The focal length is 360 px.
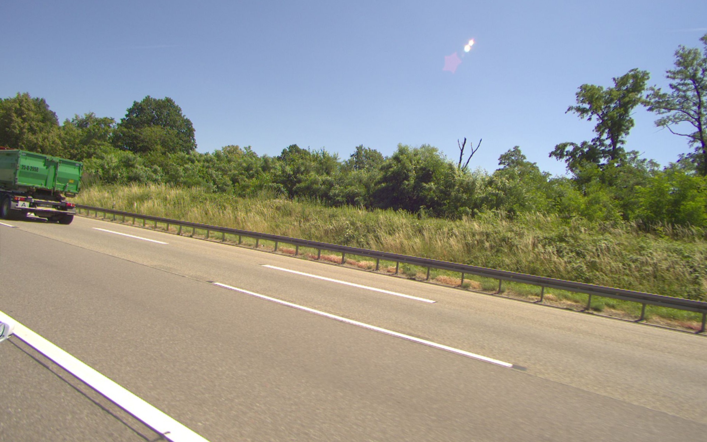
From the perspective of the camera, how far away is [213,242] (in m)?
19.7

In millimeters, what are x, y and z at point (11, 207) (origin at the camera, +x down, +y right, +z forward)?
(-1002, -15333, 16201)

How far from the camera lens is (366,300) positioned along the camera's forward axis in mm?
8373

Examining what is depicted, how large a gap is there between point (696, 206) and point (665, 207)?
167 centimetres

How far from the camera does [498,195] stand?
2132 cm

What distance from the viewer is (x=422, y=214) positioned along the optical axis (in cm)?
2308

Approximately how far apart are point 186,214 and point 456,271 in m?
21.0

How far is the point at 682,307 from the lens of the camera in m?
10.2

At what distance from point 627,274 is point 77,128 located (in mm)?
76313

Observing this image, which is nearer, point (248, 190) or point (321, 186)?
point (321, 186)

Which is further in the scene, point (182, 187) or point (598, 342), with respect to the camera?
point (182, 187)

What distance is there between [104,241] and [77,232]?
2988 millimetres

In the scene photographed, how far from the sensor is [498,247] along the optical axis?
1548 cm

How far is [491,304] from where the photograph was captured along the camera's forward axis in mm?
10480

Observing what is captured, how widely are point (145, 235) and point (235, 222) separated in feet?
18.2

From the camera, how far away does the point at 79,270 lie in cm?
757

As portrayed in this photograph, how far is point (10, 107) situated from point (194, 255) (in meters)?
67.9

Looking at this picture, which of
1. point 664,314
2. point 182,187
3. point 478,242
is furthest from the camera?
point 182,187

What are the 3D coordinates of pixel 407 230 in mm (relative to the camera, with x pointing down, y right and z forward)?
(-46, 2650, 18237)

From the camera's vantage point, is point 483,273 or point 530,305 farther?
point 483,273

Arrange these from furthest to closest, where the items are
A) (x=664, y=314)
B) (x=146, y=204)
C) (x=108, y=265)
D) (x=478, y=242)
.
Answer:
(x=146, y=204) > (x=478, y=242) > (x=664, y=314) > (x=108, y=265)

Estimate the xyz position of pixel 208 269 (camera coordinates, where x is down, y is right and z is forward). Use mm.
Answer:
(1011, -4028, 10002)

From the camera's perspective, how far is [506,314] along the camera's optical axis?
899cm
